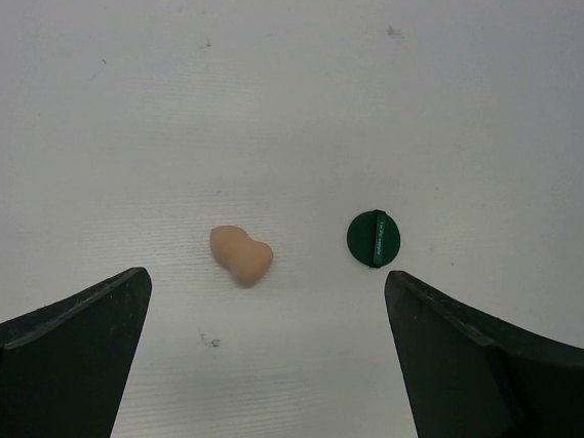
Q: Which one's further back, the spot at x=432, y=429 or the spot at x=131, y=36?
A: Farther: the spot at x=131, y=36
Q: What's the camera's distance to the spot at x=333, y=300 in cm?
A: It's roughly 35.4 centimetres from the lens.
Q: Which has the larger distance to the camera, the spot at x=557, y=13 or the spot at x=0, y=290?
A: the spot at x=557, y=13
